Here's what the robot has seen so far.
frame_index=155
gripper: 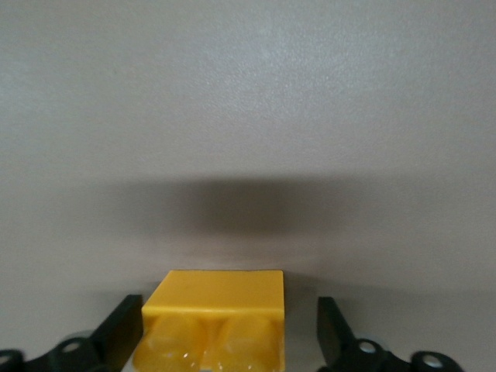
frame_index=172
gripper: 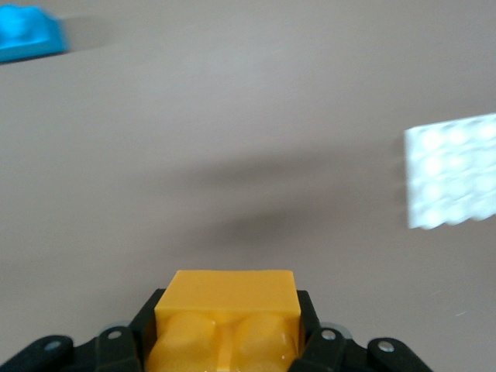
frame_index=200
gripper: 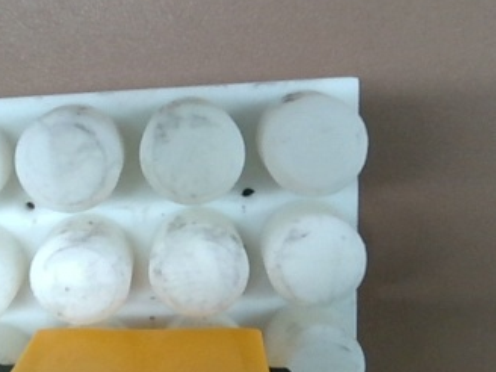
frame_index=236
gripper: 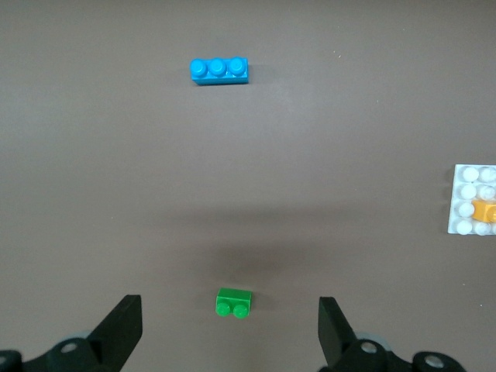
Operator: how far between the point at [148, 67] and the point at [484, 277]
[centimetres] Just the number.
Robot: 73.3
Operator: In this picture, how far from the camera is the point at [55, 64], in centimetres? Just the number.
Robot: 53.8
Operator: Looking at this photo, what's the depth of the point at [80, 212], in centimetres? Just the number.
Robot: 58.8
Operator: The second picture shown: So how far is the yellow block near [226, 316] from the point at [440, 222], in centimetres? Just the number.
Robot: 36.4
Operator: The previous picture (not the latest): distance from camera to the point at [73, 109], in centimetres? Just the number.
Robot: 14.2
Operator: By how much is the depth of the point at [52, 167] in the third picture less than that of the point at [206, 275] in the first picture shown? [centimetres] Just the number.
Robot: 2.1
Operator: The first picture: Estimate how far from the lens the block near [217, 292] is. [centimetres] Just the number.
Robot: 14.3
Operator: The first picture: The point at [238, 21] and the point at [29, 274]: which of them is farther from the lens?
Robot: point at [29, 274]
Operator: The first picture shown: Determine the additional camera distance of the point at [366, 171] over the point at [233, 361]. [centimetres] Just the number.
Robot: 2.7
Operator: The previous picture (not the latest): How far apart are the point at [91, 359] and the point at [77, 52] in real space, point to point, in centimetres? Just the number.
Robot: 7.9
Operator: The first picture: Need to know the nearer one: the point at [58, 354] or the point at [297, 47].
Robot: point at [58, 354]
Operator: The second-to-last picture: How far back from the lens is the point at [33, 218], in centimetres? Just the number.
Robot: 15.6
